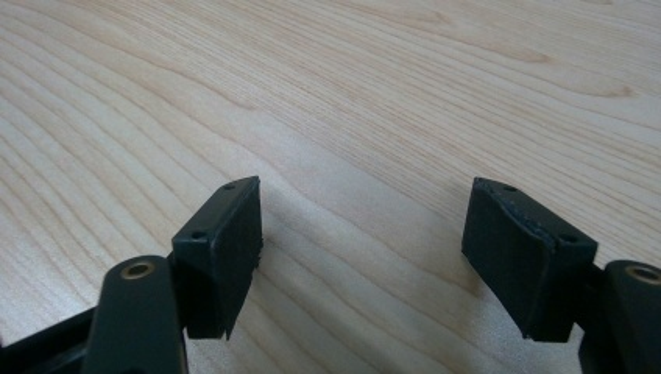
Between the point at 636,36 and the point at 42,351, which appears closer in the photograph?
the point at 42,351

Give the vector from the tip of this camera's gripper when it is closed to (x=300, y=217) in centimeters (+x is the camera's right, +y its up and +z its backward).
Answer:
(-1.9, -0.4, -0.1)

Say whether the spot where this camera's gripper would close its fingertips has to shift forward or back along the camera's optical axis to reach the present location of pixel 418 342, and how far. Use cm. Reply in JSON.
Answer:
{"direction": "back", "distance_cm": 1.8}

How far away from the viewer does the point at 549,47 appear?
0.499ft

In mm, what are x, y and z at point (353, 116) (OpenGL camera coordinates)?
(9, 28, -134)

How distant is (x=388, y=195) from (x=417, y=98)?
0.154ft

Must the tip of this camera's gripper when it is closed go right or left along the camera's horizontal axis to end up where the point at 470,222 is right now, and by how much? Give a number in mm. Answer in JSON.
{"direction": "right", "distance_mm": 29}

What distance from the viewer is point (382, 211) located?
114mm

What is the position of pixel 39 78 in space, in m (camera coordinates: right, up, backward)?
(-0.127, 0.047, -0.147)

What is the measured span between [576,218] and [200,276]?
0.12m

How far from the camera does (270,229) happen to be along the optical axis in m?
0.11

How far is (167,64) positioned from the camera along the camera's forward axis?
150 millimetres

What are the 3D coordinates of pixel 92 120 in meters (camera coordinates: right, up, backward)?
(-0.095, 0.027, -0.135)

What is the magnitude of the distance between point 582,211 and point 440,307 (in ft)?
0.20

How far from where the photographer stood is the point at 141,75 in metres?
0.15

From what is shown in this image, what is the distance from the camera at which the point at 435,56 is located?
0.491 ft

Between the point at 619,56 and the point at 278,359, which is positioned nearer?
the point at 278,359

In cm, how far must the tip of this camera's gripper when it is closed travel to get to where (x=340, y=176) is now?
1.4

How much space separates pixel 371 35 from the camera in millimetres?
158

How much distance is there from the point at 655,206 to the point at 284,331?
0.13 m

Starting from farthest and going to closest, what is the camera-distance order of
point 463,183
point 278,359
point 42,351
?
point 463,183, point 278,359, point 42,351

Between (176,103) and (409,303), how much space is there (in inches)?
4.60

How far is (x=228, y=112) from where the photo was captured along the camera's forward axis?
5.35 inches

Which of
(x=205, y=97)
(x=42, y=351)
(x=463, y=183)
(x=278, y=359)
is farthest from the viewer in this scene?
(x=205, y=97)

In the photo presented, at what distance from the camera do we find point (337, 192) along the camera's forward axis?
0.12 metres

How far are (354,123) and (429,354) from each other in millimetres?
83
